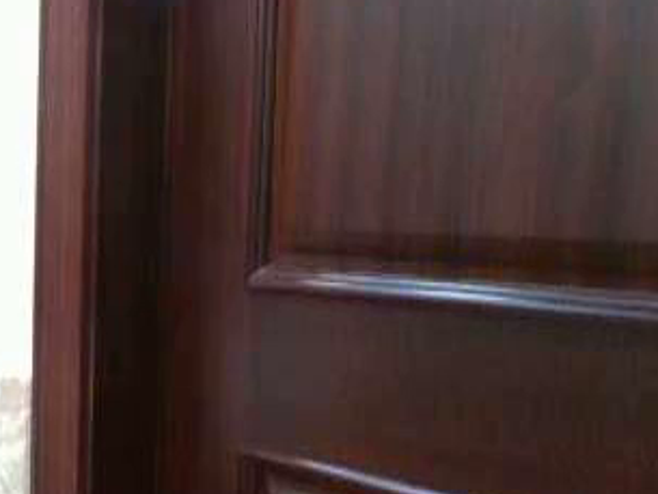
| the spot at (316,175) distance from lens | 67 centimetres. |
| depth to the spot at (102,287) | 68 centimetres. |
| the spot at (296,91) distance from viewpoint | 68 centimetres. |
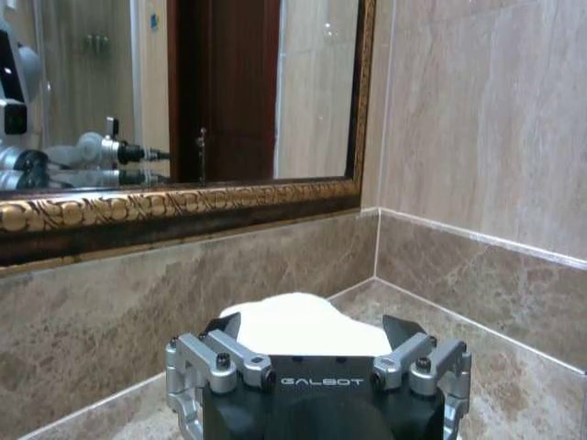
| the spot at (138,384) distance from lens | 35 centimetres. |
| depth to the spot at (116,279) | 32 centimetres. |
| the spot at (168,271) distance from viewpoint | 36 centimetres. |
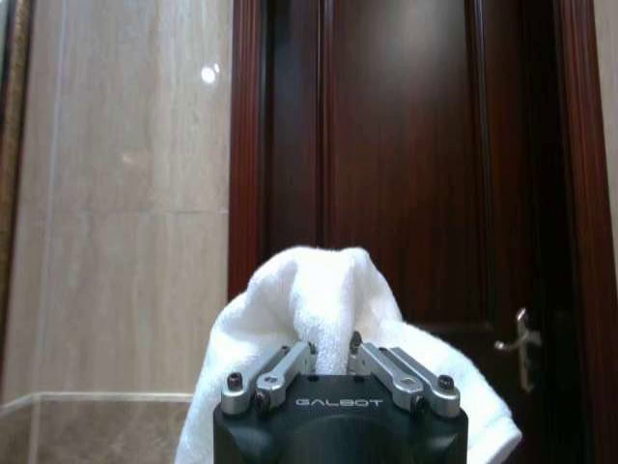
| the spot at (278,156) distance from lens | 78 centimetres. |
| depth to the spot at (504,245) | 77 centimetres. |
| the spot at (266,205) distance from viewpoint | 70 centimetres. |
